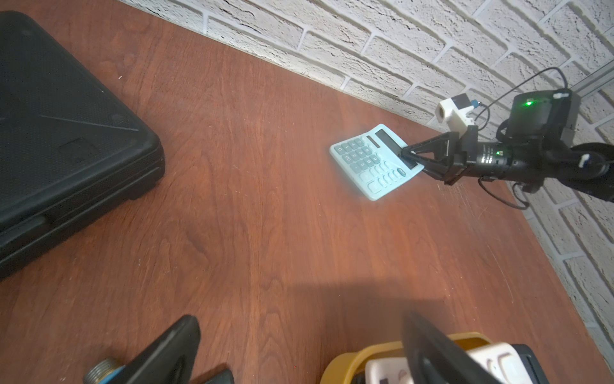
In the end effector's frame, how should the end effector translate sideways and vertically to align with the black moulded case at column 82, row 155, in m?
0.179 m to the left, then 0.039 m up
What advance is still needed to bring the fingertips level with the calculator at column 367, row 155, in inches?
13.0 in
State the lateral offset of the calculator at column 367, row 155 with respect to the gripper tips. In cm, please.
12.3 cm to the right
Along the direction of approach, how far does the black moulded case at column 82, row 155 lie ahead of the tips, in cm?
10.8 cm
